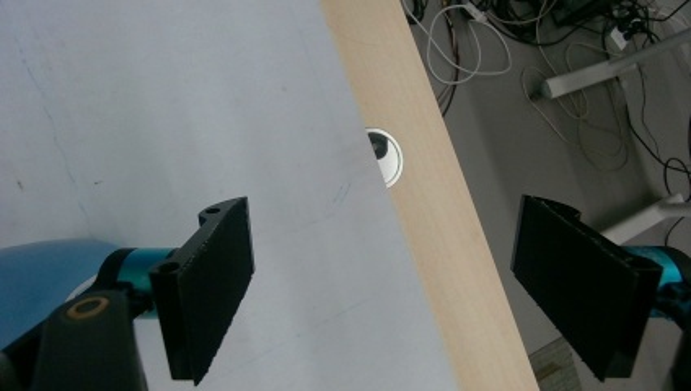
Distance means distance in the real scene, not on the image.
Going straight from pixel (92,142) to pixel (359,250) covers 20 cm.
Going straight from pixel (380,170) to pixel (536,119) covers 126 cm.
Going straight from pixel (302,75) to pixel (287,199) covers 10 cm.
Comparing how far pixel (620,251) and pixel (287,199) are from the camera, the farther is pixel (287,199).
